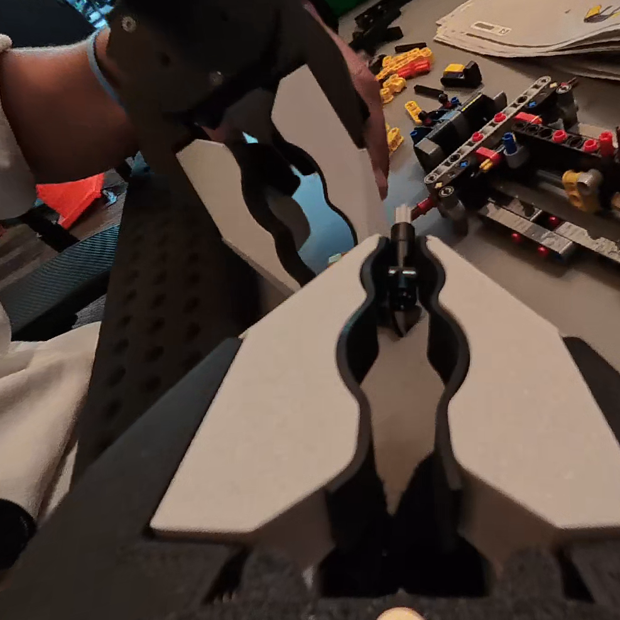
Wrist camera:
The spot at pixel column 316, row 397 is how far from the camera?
About 8.4 centimetres from the camera.
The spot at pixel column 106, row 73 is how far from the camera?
About 36.0 centimetres from the camera.
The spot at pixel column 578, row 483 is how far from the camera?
About 6.4 centimetres from the camera.
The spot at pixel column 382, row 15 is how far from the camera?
About 46.8 centimetres from the camera.
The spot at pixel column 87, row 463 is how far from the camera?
About 25.6 centimetres from the camera.
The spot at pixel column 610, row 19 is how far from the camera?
About 24.0 centimetres from the camera.
